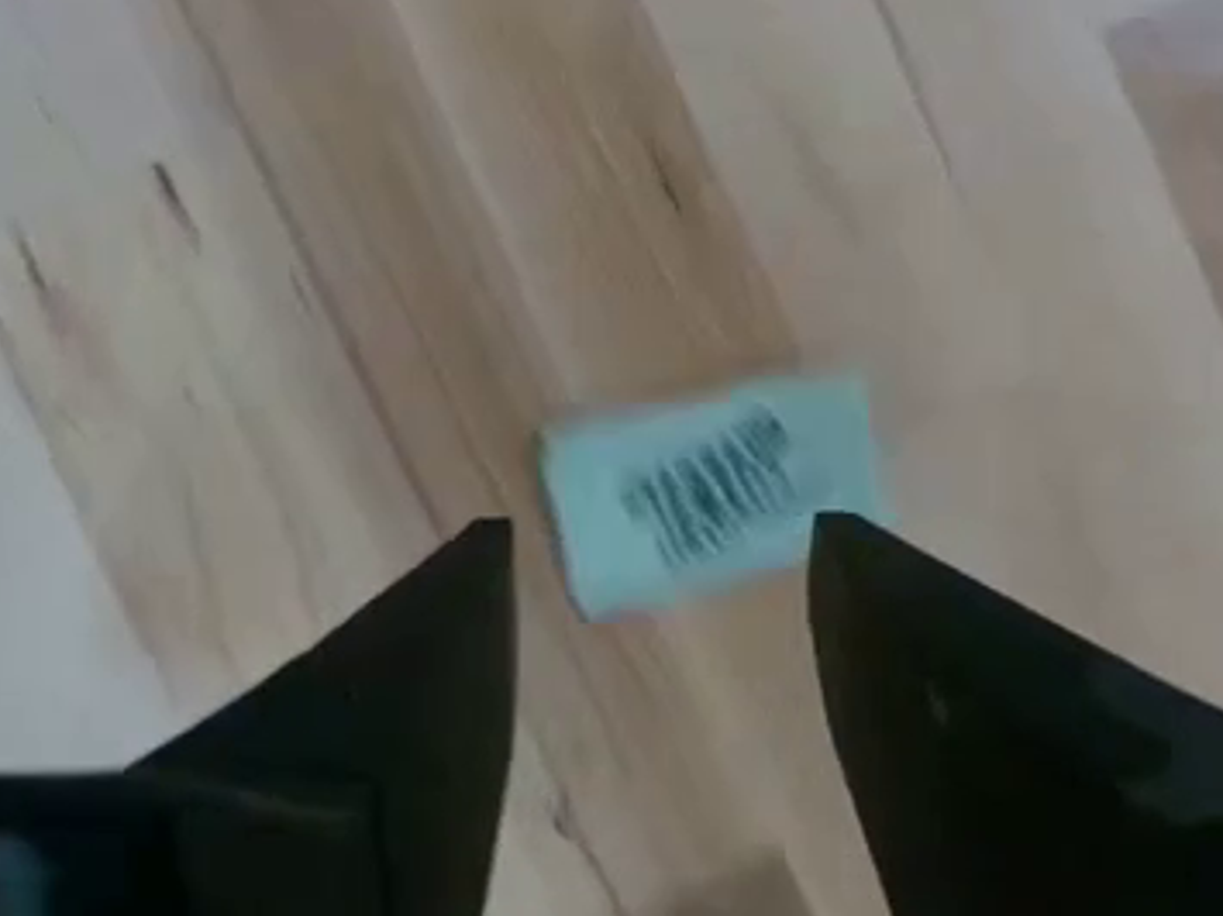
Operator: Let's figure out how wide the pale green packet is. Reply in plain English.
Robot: The pale green packet is approximately 0.034 metres in width.
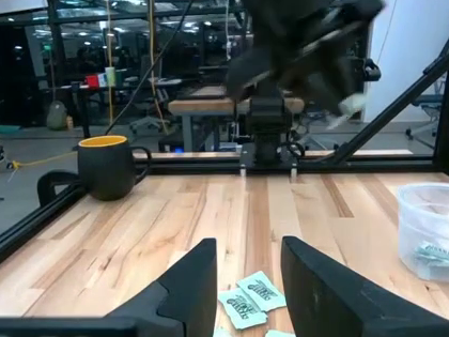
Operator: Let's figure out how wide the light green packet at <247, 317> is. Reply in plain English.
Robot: The light green packet at <247, 317> is approximately 0.031 metres in width.
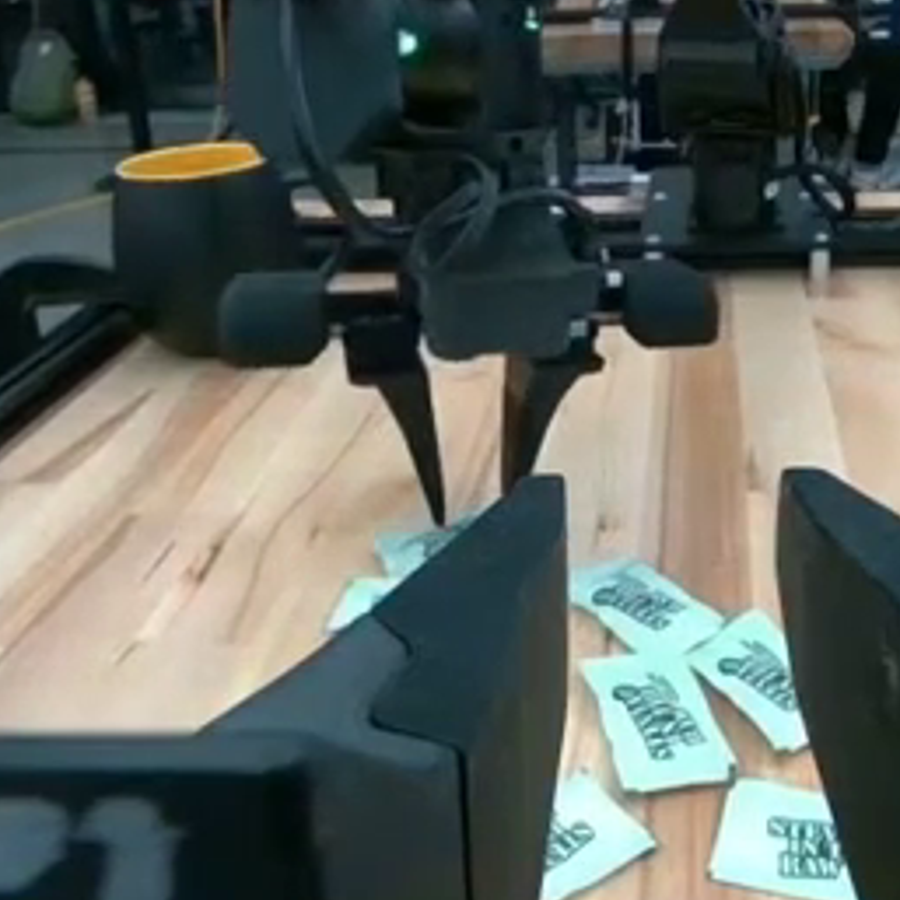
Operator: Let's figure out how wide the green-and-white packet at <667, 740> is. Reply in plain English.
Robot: The green-and-white packet at <667, 740> is approximately 0.033 metres in width.
